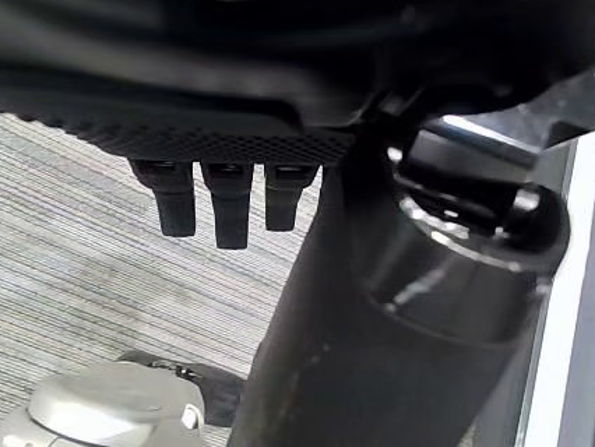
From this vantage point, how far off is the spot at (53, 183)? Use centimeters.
The camera sees the spot at (53, 183) at a depth of 47.7 centimeters.
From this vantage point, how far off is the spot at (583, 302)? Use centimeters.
The camera sees the spot at (583, 302) at a depth of 57.3 centimeters.
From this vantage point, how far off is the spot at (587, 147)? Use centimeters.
The camera sees the spot at (587, 147) at a depth of 64.7 centimeters.
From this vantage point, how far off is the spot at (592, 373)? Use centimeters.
The camera sees the spot at (592, 373) at a depth of 55.1 centimeters.
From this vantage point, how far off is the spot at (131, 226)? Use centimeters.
The camera sees the spot at (131, 226) at a depth of 49.9 centimeters.
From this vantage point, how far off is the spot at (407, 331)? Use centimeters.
The camera sees the spot at (407, 331) at a depth of 6.5 centimeters.
